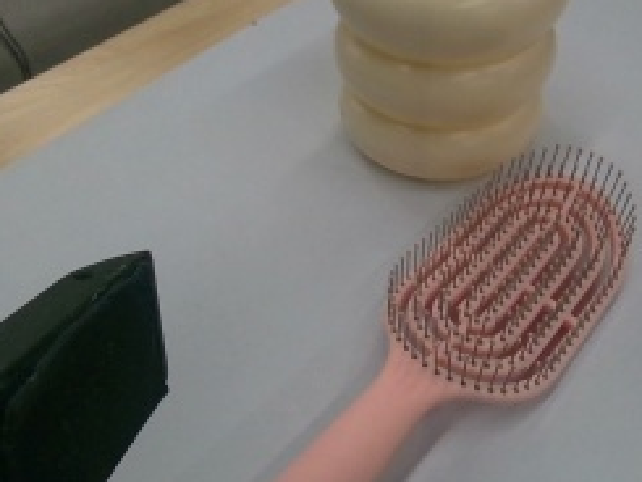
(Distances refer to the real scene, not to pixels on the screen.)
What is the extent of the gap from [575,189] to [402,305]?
0.104 m

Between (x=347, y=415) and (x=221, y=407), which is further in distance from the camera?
(x=221, y=407)

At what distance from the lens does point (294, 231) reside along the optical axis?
273 mm

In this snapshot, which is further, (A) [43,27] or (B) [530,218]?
(A) [43,27]

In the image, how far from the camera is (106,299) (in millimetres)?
78

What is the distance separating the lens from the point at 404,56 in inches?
9.39

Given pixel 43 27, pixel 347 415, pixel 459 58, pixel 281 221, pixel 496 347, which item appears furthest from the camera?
pixel 43 27

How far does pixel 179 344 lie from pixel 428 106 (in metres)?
0.147

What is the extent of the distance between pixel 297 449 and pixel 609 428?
0.114 meters

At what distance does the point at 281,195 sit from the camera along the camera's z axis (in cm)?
28.9

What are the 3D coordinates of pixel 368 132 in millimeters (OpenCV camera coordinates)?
(24, -53, 279)

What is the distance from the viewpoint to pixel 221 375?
22.8cm

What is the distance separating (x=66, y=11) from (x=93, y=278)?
7.076 feet

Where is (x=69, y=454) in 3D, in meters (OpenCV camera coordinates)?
(-0.030, 0.025, 0.070)

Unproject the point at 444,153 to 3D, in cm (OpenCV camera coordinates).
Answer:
(5.9, -4.2, 26.9)

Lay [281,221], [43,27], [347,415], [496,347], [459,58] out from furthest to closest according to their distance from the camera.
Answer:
1. [43,27]
2. [281,221]
3. [459,58]
4. [496,347]
5. [347,415]

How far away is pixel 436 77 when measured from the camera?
0.795ft

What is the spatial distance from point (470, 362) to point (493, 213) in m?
0.085

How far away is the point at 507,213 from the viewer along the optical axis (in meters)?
0.256

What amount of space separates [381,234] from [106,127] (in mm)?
178

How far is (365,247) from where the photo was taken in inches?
10.31

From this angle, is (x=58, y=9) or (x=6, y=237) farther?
(x=58, y=9)

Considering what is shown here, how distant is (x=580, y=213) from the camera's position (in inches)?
9.83
